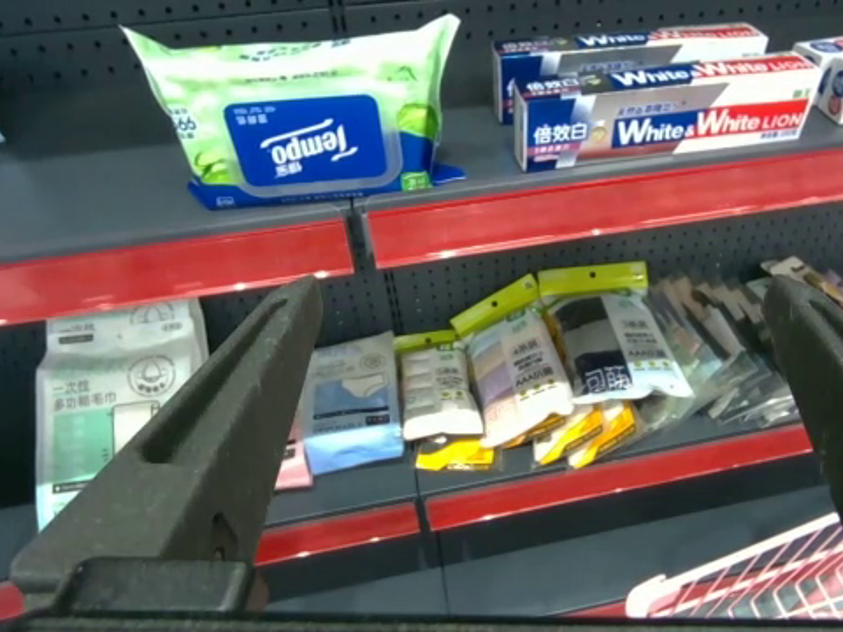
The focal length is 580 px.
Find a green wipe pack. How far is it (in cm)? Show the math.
Location: (308, 120)
Edge pixels: (171, 118), (437, 108)
Span in pixels = √((437 - 171)² + (118 - 108)²) = 266 px
Real span ≈ 16.8 cm
Depth = focal length × real span / span in pixels = 580 × 16.8 / 266 = 36.6 cm
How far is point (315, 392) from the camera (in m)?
0.749
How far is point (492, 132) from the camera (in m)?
0.483
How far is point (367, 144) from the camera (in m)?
0.389
